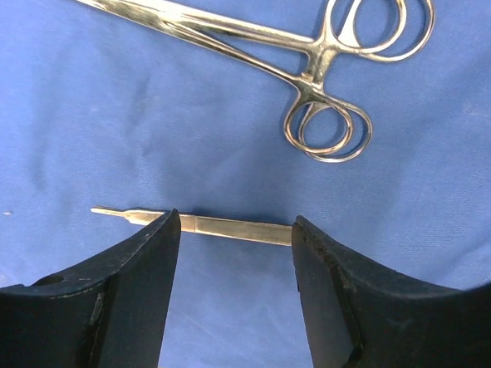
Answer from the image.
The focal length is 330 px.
### Does the direction the gripper faces take it within 3 cm of the blue cloth at pixel (x=105, y=110)? Answer yes or no.
no

### Is the scissors at pixel (x=191, y=25) still farther away than 2 cm along the line the tool tip is pointing? Answer yes or no.
yes

### Lateral shift needed to align the end effector with the scissors at pixel (x=191, y=25)?
left 1.5 cm

### Compute the depth of the blue cloth at pixel (x=105, y=110) in camera coordinates.
13.8 cm

